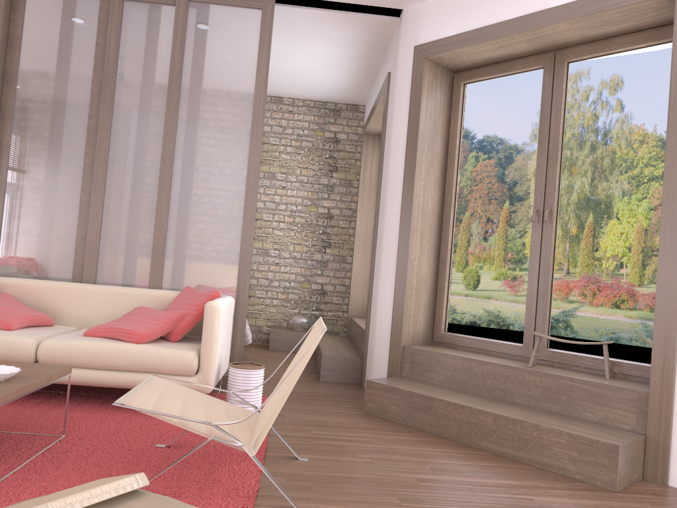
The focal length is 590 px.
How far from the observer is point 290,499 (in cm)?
243

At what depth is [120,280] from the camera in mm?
4756

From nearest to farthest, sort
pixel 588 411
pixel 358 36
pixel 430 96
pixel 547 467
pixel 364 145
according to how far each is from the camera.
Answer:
pixel 547 467 < pixel 588 411 < pixel 430 96 < pixel 358 36 < pixel 364 145

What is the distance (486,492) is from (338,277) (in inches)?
194

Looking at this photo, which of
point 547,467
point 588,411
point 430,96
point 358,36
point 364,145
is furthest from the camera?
point 364,145

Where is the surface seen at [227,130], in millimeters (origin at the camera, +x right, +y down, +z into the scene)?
(-906, -1009, 4796)

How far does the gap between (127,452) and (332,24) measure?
4.02 metres

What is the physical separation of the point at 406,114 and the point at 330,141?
3018 mm

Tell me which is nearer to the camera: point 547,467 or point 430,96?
point 547,467

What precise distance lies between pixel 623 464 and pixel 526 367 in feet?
3.11

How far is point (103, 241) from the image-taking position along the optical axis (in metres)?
4.76

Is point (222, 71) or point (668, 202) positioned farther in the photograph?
point (222, 71)

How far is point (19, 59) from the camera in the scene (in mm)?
4796

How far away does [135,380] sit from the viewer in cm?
366

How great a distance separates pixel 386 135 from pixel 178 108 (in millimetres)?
1815

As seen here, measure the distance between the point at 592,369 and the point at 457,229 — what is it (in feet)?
4.88

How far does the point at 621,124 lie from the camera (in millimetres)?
3898

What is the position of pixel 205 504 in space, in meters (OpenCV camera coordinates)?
(-0.54, 1.01, 2.38)

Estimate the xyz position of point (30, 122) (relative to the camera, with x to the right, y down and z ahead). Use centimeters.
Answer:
(-252, -107, 479)

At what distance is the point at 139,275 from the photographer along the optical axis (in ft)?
15.6

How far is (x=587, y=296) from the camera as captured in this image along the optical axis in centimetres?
396

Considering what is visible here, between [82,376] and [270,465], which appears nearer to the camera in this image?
[270,465]

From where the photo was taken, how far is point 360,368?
5.40m
